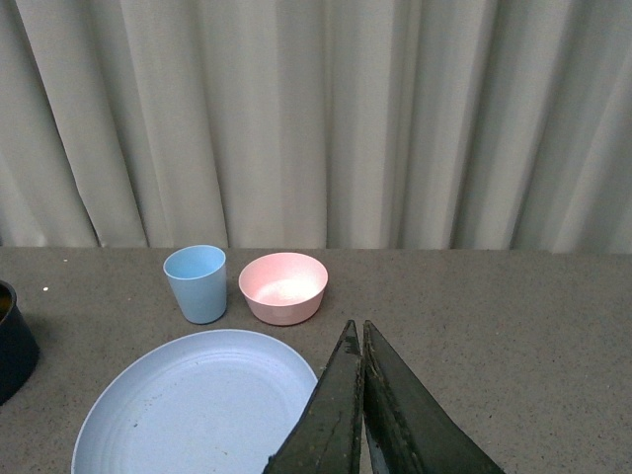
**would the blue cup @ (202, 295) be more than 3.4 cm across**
Yes.

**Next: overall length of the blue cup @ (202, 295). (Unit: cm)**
10.2

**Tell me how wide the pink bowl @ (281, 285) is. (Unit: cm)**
11.3

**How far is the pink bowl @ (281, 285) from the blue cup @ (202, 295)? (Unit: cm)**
13.0

